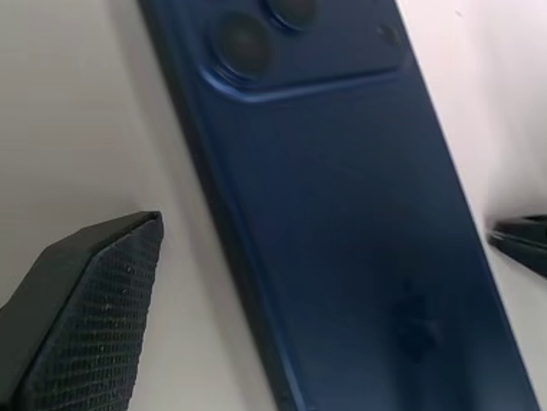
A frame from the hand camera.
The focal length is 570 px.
### Please report the distance between the lens and point (356, 69).
Approx. 13.6 cm

### Do you think point (129, 230) or point (437, 335) is closer to the camera?
Point (129, 230)

### Point (53, 298) or point (256, 312): which one is nearer the camera?
Point (53, 298)

### Point (129, 371) is how far from the camera?
Approx. 8.7 cm

### Depth estimate for point (94, 131), please.
Approx. 10.5 cm

### What's the as-the-crow-flies distance from point (129, 230) to point (94, 131)?
Approx. 2.7 cm

